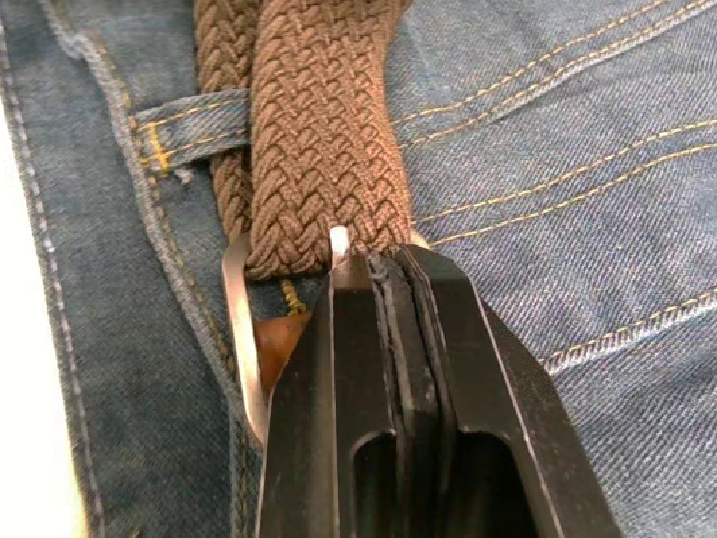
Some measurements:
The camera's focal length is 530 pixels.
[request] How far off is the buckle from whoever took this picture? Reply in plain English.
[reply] Judging by eye, the buckle is 97 mm from the camera.
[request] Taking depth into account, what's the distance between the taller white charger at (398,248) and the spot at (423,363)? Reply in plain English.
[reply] I'd need a view that shows the taller white charger, and this one doesn't.
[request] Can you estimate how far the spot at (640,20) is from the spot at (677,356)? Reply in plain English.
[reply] Taking depth into account, the spot at (677,356) and the spot at (640,20) are 103 mm apart.
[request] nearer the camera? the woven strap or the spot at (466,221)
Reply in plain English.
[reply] Out of the woven strap and the spot at (466,221), closest to the camera is the woven strap.
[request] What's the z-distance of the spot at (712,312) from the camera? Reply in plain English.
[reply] The distance from the camera to the spot at (712,312) is 127 mm.
